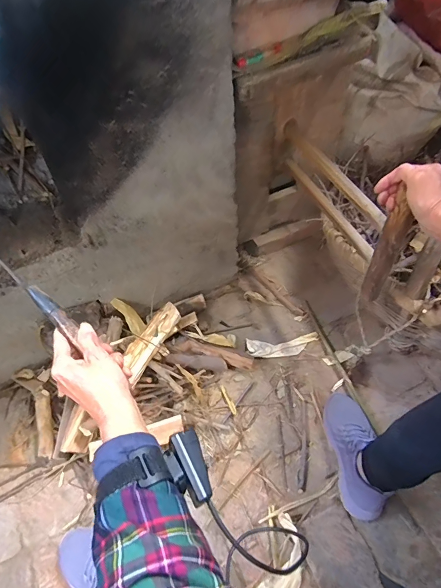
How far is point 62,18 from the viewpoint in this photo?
41.7 cm

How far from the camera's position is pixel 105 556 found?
275 millimetres

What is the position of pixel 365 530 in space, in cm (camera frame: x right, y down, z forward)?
(28.3, 46.3, 70.4)

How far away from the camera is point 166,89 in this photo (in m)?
0.537

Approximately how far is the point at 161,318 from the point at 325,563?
22.77 inches

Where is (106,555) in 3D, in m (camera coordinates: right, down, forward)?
(-0.086, 0.198, 0.273)

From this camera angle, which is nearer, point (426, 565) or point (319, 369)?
point (426, 565)

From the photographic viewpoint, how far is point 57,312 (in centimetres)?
45.4

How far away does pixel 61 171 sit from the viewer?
1.842 feet

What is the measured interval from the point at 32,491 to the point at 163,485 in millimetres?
615

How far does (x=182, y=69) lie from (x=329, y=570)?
34.80 inches

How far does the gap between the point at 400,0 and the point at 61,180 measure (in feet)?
2.703

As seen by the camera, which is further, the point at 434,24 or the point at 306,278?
the point at 306,278

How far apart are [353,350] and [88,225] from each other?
2.144ft

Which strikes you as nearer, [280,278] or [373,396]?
[373,396]

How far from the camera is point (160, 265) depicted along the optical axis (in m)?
0.828

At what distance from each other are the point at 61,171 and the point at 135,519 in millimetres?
495

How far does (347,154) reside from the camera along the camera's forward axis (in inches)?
38.43

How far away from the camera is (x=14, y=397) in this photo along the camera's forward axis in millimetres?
869

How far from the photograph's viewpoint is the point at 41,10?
400 mm

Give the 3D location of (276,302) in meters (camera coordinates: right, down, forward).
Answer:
(0.153, 0.024, 0.977)

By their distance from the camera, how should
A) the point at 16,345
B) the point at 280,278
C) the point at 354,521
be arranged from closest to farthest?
the point at 354,521
the point at 16,345
the point at 280,278

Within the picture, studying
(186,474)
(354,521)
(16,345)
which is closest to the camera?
(186,474)
